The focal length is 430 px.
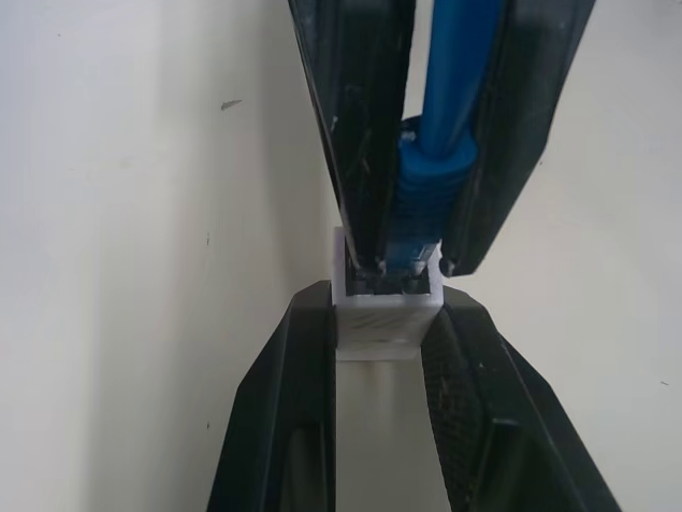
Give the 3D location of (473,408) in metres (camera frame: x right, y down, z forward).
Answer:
(0.020, 0.023, 0.063)

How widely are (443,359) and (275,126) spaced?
0.092 m

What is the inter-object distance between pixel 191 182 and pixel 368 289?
76mm

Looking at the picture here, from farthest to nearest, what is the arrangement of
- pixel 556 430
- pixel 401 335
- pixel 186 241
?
1. pixel 186 241
2. pixel 401 335
3. pixel 556 430

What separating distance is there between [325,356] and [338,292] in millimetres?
16

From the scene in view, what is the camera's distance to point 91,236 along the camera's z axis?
0.123 m

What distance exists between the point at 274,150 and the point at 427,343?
7.8 cm

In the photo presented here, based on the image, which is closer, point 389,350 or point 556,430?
point 556,430

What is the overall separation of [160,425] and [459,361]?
0.255 ft

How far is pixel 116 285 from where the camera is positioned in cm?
11.7

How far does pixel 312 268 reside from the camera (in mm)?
117

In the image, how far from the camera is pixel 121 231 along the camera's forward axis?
0.404ft

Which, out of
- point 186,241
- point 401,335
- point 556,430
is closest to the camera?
point 556,430

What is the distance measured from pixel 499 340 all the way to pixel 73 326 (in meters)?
0.108

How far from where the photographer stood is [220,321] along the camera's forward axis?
11.3 centimetres

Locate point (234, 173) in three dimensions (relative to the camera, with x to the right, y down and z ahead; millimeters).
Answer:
(-32, -25, 129)

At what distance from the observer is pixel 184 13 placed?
152mm

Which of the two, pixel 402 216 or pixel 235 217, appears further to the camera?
pixel 235 217

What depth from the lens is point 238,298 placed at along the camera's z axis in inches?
4.52

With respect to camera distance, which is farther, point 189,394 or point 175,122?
point 175,122

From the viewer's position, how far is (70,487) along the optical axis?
0.100 metres

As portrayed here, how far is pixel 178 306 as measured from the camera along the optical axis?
0.115 m

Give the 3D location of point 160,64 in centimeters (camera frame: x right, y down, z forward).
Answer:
(-6.2, -6.6, 14.5)
